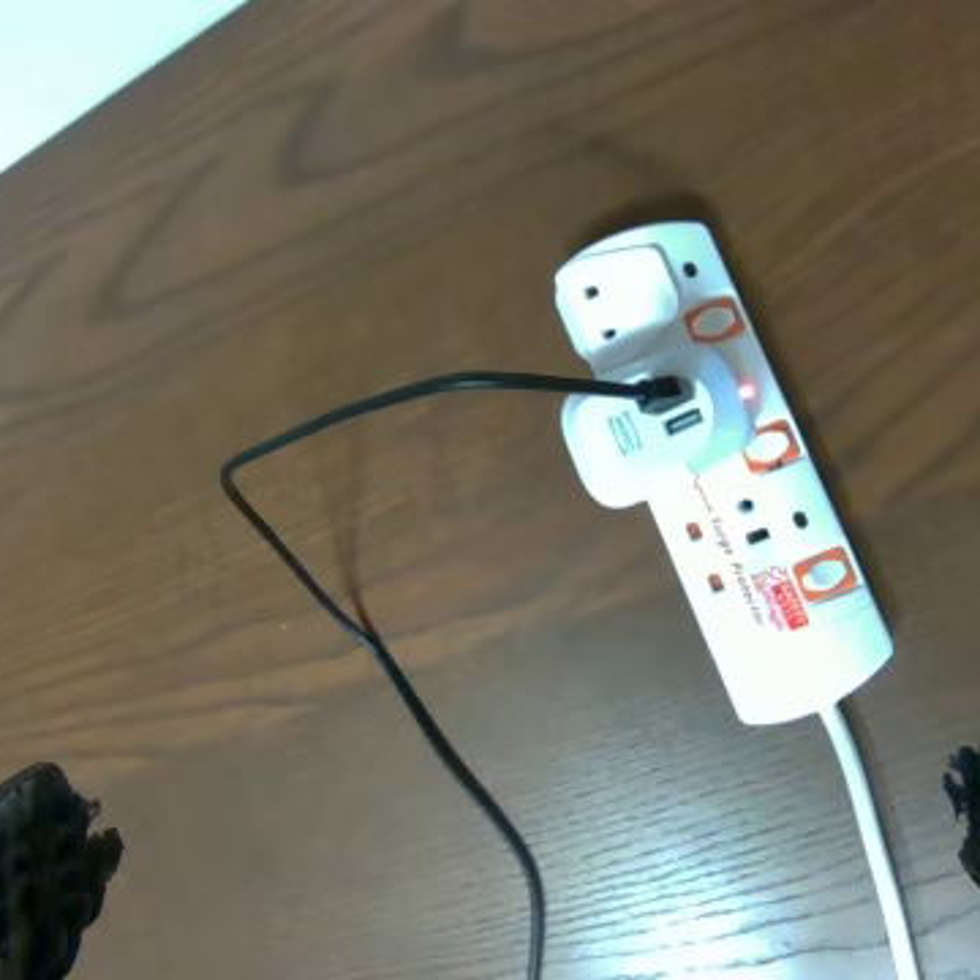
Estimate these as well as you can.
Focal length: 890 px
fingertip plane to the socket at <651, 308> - 282 millimetres
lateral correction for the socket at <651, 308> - right
